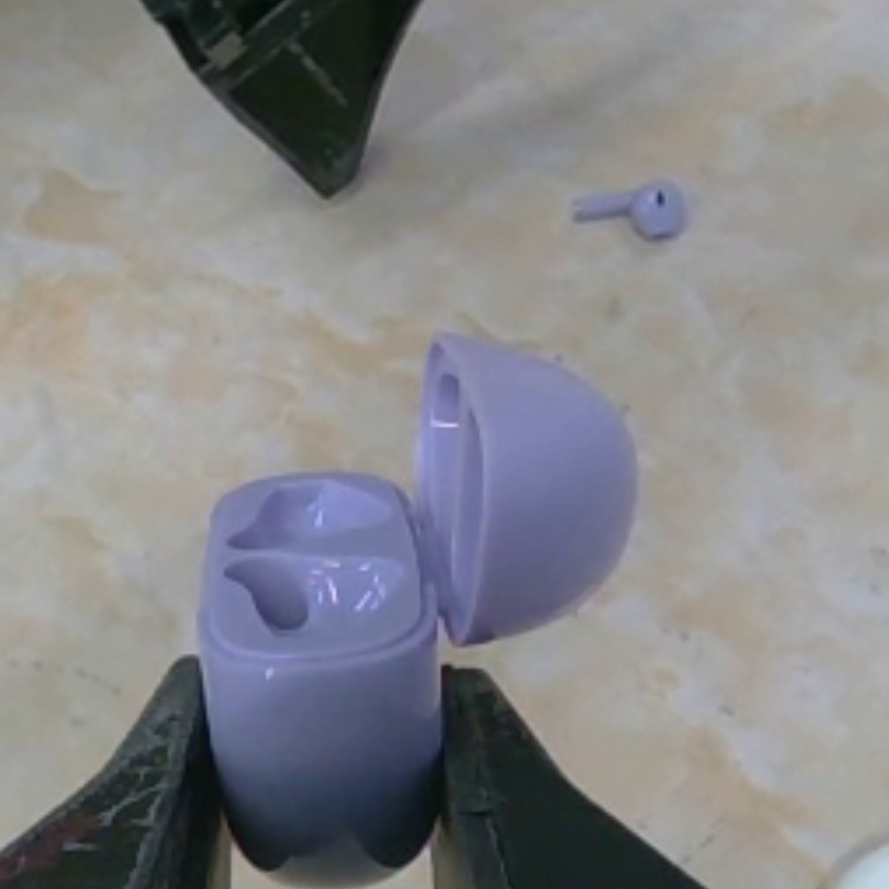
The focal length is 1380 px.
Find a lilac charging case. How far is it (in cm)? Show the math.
Location: (334, 579)
Edges: (228, 808), (538, 358)
Size in the image = √((538 − 228)² + (808 − 358)²) = 546 px
Physical size ≈ 4.7 cm
Distance from the camera = focal length × physical size / size in the image = 1380 × 4.7 / 546 = 11.9 cm
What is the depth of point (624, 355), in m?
0.39
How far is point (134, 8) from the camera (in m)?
0.49
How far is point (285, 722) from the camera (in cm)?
11.0
